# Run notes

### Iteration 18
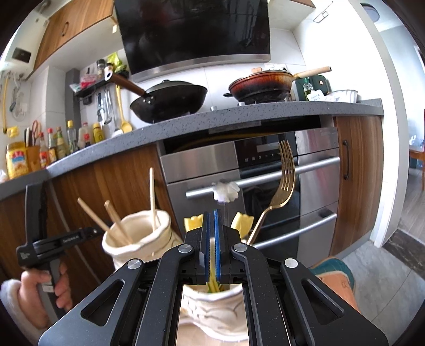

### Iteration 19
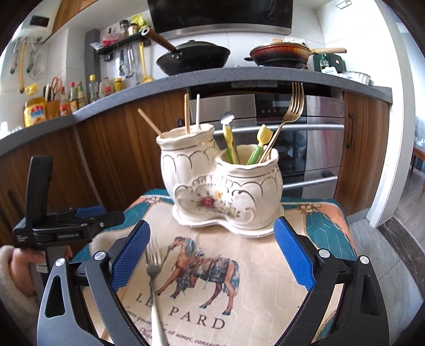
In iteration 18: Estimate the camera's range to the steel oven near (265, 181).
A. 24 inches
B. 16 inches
B.

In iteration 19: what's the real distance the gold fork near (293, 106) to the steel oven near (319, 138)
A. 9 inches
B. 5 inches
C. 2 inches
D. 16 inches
D.

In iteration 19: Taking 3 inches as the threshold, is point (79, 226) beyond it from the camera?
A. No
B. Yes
B.

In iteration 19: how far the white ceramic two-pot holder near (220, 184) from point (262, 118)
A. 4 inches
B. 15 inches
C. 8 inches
B.

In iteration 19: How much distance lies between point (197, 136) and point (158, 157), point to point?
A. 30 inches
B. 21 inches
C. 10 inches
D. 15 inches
D.

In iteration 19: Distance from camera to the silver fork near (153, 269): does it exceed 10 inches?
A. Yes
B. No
B.

